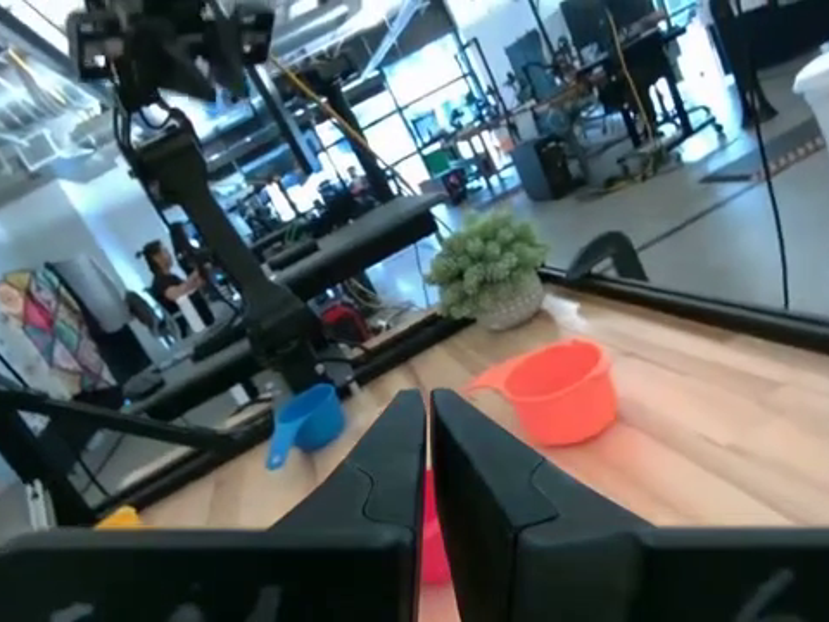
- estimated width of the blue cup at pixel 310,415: 9.3 centimetres.
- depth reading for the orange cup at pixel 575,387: 41.6 centimetres.
